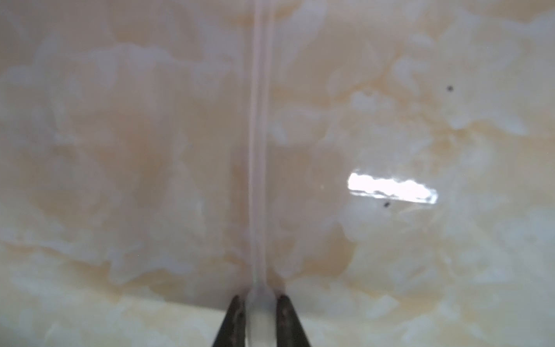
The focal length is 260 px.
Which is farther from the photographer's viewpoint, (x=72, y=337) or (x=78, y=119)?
(x=72, y=337)

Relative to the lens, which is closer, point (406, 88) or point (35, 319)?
point (406, 88)

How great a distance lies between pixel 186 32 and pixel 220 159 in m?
0.03

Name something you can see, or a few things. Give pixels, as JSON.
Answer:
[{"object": "thin clear glass rod", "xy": [259, 131]}]

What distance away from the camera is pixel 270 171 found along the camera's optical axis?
0.251ft

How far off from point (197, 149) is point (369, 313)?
84mm

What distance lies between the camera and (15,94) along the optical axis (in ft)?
0.21

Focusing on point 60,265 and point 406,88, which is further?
point 60,265

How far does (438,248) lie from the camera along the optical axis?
0.292ft

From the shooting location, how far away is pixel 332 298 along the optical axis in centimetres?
9.9

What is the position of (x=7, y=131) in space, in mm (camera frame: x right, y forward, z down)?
(-78, 70, -11)

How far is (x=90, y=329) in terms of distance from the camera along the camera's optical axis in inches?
4.19

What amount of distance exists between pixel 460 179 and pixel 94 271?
0.406 ft

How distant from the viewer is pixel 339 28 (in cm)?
6.1

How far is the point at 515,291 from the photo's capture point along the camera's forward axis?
97 millimetres

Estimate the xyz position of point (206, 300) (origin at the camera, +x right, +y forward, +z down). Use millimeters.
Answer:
(-27, 99, 44)

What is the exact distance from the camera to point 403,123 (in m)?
0.07

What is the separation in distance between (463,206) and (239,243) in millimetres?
69
